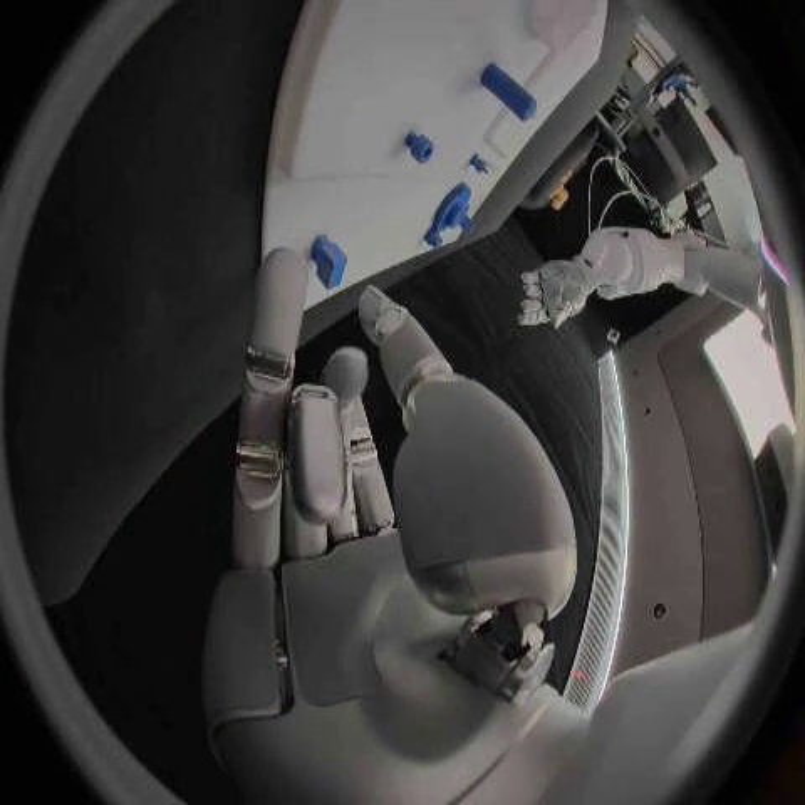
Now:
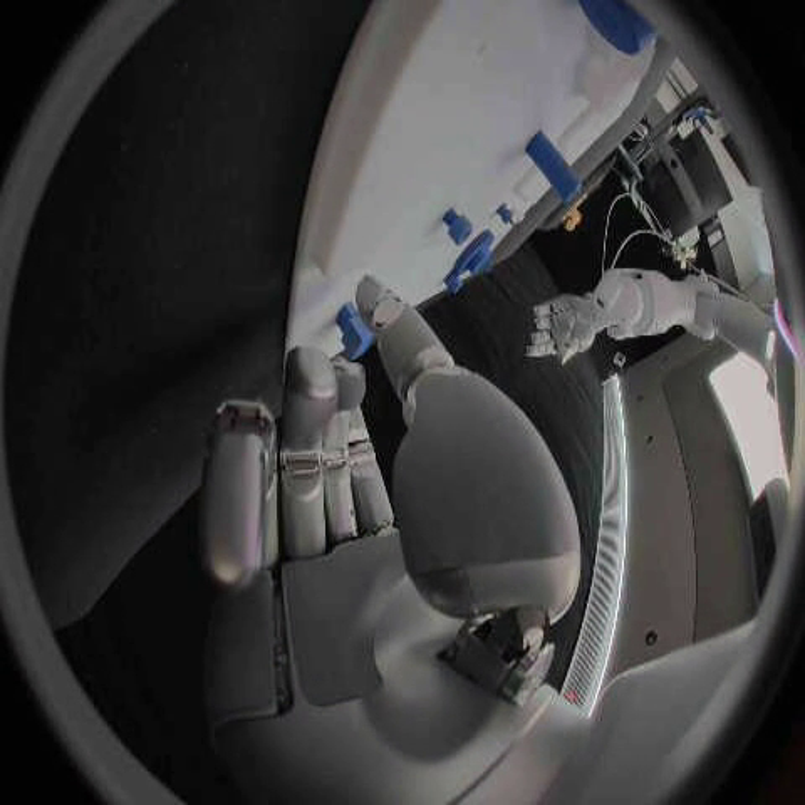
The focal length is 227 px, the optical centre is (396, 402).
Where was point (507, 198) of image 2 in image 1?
[478, 147]
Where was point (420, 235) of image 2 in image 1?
[384, 156]
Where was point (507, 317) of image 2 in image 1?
[497, 296]
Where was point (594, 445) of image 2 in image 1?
[591, 420]
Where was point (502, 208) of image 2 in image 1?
[475, 159]
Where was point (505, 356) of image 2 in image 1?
[497, 334]
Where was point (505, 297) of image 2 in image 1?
[494, 277]
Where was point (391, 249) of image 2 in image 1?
[356, 164]
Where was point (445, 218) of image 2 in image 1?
[407, 140]
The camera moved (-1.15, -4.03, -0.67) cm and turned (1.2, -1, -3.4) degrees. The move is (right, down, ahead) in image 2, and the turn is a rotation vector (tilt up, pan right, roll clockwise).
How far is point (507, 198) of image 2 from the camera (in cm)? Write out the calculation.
Match in image 1: (478, 147)
Lens distortion: too large to triangulate
Depth by eye ~ 17.2 cm
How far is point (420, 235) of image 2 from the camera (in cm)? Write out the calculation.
Match in image 1: (384, 156)
Lens distortion: too large to triangulate
Depth by eye ~ 11.4 cm
